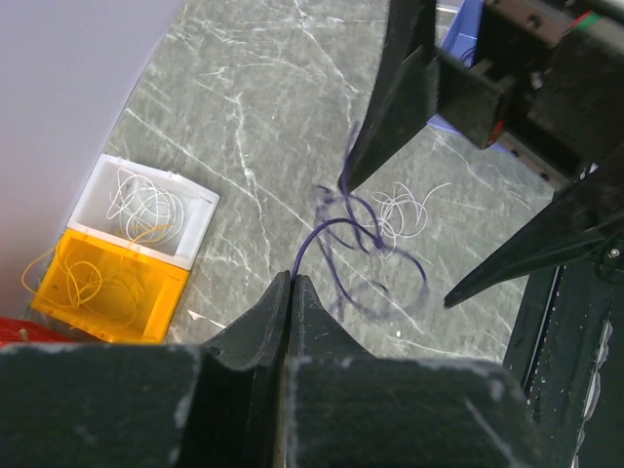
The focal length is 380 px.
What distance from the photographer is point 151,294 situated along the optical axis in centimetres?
58.3

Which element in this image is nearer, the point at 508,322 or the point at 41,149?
the point at 508,322

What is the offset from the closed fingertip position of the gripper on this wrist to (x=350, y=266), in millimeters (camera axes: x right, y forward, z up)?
(63, 397, -25)

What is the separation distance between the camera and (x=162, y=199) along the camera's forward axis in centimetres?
61.6

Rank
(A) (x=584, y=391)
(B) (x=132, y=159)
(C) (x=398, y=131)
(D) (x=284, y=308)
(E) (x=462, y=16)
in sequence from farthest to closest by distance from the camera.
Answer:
(B) (x=132, y=159) > (E) (x=462, y=16) > (A) (x=584, y=391) > (C) (x=398, y=131) > (D) (x=284, y=308)

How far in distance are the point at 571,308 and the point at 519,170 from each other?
0.651 feet

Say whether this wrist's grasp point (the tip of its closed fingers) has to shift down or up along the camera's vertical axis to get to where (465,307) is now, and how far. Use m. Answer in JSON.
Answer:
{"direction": "down", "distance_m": 0.077}

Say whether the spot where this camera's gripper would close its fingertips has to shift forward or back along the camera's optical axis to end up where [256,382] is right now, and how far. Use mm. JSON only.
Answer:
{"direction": "back", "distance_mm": 99}

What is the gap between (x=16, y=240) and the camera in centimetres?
57.6

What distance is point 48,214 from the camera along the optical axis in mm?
614

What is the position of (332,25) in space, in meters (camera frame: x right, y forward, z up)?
(0.038, 0.649, 0.361)

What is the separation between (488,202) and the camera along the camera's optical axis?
535 millimetres

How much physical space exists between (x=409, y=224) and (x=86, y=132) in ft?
1.777

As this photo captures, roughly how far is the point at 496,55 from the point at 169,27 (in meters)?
0.708

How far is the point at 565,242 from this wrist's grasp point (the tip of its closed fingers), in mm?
110

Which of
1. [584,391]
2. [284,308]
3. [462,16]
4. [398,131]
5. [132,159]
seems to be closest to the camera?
[284,308]

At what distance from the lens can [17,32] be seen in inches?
18.86

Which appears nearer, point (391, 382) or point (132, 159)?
point (391, 382)

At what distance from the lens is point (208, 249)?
0.589 meters

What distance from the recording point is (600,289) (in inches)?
18.98

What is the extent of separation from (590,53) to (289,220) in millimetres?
469

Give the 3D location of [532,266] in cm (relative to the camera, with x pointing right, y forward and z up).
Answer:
(10.8, 18.4, -1.5)

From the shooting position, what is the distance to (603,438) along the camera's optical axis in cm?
44.5

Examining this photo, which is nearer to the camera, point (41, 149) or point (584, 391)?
point (584, 391)

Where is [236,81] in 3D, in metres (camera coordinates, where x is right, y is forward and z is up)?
(-0.128, 0.654, 0.267)

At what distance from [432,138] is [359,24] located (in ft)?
0.801

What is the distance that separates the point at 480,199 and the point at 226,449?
0.555 metres
